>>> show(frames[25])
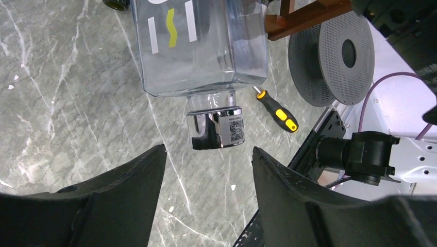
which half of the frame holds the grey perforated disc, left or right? Right.
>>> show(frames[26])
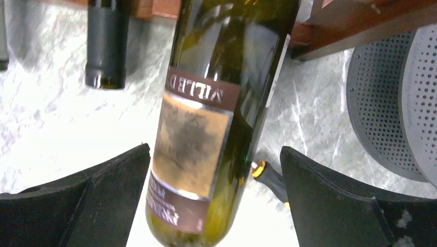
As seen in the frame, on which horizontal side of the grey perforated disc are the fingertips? Left.
